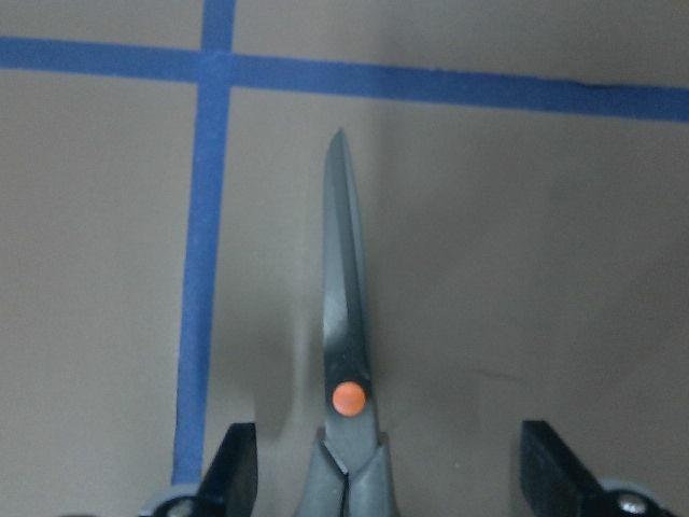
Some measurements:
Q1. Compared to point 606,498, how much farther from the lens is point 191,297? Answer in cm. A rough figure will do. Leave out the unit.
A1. 5

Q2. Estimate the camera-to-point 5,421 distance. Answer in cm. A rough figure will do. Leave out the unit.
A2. 17

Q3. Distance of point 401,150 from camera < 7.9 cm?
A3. No.

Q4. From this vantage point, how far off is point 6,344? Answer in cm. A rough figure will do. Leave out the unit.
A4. 17

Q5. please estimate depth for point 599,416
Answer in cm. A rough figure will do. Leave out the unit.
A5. 16

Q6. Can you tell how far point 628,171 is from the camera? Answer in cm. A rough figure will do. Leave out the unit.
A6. 15

